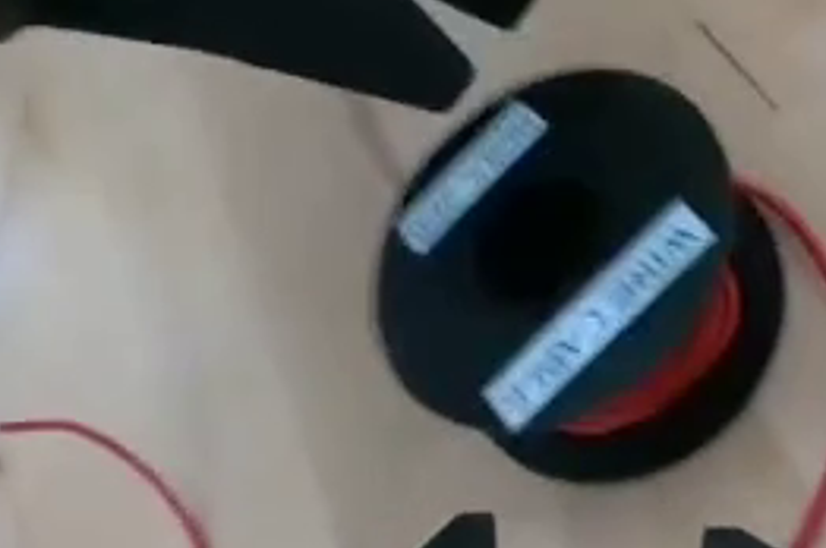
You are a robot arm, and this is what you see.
Input: How much jaw opening does the small black spool located at [578, 177] require?
(a) 26.8 centimetres (b) 6.3 centimetres (c) 55.4 centimetres (d) 13.0 centimetres
Output: (b) 6.3 centimetres
